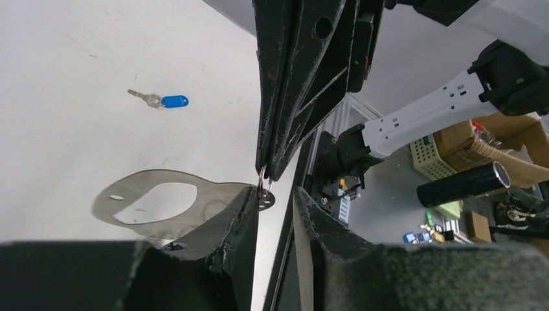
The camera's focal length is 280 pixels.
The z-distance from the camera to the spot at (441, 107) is 16.7 inches.
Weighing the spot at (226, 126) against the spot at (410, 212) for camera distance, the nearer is the spot at (226, 126).
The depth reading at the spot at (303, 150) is 24.8 inches.
